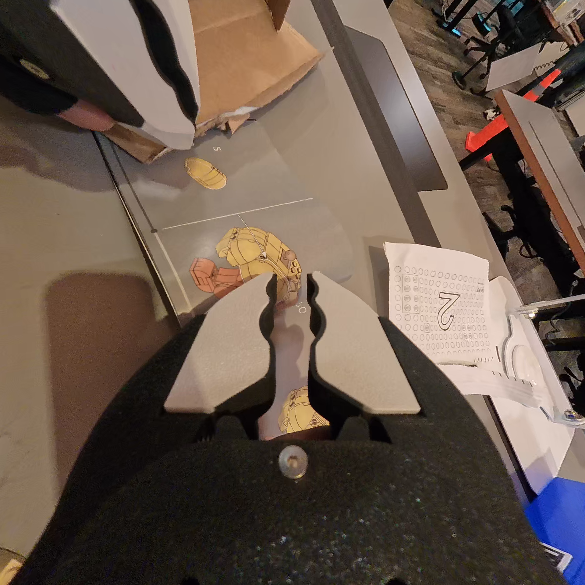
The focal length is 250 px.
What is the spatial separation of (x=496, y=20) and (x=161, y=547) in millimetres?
6912

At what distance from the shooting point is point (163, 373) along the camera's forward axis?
0.234 feet

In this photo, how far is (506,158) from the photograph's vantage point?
1.206 m

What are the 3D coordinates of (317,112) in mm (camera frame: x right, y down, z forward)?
(27, -193, 263)

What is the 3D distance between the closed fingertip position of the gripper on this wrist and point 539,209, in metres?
1.655

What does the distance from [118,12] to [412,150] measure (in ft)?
1.144

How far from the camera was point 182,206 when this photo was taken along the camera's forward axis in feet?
0.495

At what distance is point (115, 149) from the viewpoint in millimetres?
156

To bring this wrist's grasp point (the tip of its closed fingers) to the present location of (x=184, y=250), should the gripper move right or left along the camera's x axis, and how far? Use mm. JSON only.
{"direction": "left", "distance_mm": 58}

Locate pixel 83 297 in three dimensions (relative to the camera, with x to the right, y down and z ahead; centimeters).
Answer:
(-11.2, 0.3, 13.2)

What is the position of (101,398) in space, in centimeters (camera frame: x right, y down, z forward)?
(-9.7, 5.4, 12.5)

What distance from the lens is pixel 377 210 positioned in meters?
0.266

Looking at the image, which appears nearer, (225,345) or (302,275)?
(225,345)

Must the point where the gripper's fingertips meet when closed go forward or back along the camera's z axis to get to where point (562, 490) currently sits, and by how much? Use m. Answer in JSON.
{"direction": "forward", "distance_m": 0.108}

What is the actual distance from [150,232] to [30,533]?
141mm

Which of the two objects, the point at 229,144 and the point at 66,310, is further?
the point at 229,144

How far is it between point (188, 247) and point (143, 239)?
0.024 meters

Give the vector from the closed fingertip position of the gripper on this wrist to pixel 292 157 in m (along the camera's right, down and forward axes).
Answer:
(0.000, -0.116, 0.085)

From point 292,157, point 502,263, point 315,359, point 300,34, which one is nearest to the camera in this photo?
point 315,359

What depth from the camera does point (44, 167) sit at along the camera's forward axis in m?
0.139

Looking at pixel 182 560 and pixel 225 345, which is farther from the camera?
pixel 225 345

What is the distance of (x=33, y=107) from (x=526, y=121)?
1723mm

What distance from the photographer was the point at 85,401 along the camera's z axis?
0.122m

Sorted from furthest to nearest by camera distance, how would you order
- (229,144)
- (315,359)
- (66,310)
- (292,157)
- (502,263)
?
1. (502,263)
2. (292,157)
3. (229,144)
4. (66,310)
5. (315,359)

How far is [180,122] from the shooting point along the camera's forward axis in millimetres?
127

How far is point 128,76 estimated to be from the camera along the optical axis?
9.1 centimetres

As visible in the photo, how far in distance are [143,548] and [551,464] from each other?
0.431 meters
